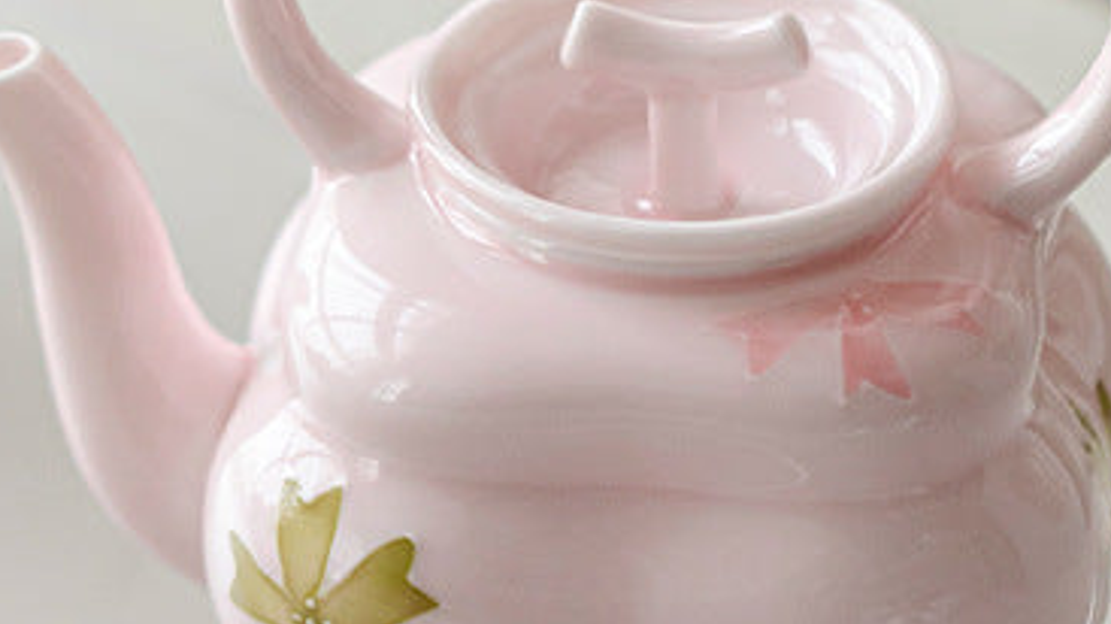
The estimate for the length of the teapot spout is 57 mm.
